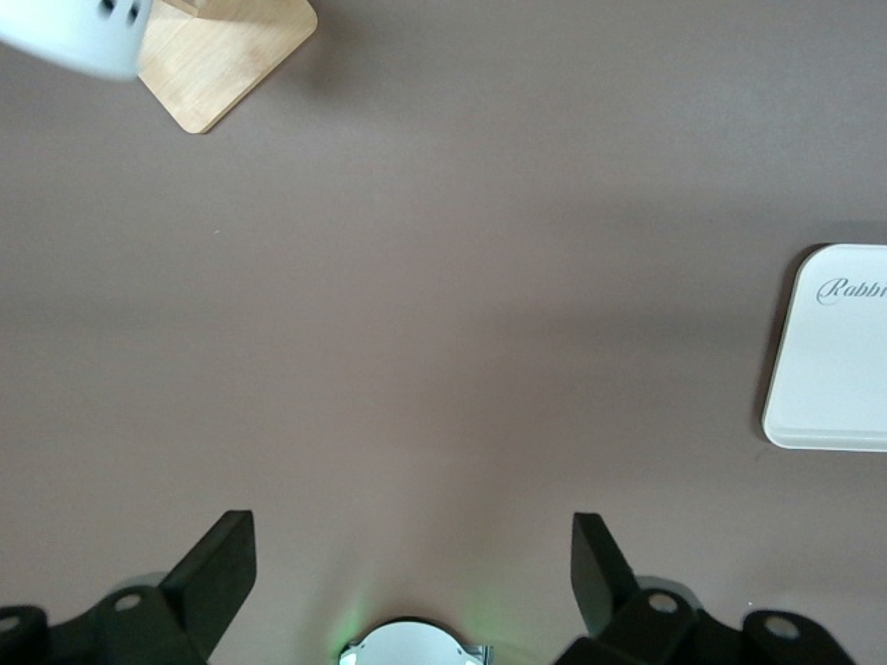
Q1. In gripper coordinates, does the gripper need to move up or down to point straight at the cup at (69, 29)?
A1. Up.

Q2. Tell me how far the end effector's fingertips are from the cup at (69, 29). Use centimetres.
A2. About 26.6 cm.

